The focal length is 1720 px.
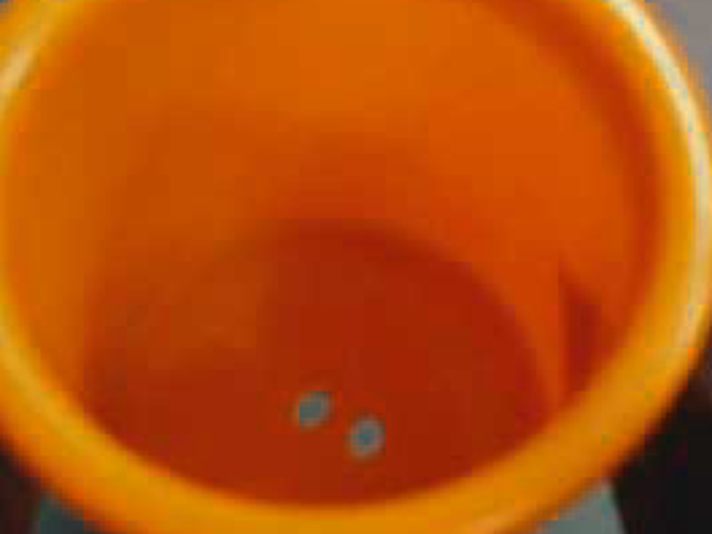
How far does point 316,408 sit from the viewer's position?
0.167 meters

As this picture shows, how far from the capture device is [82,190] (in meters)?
0.131

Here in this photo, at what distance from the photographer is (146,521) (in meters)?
0.101

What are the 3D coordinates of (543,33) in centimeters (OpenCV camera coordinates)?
(1.3, -1.7, 12.3)

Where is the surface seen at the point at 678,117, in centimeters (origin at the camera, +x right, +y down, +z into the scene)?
(2.2, -1.0, 11.5)

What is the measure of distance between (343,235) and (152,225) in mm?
19

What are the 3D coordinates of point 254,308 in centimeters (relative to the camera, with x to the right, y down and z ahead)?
(-0.9, 0.4, 16.1)

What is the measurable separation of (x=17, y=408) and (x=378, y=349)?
0.063 metres

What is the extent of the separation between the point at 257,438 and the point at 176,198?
0.030 meters

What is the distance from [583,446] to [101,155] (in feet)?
0.156

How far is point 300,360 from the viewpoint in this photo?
0.164 m

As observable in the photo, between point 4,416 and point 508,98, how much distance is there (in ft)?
0.158

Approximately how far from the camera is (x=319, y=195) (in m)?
0.153

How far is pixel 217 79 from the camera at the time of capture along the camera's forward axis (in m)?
0.135

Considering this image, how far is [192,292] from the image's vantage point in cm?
15.7

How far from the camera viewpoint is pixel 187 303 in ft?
0.516

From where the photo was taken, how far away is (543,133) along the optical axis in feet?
0.430
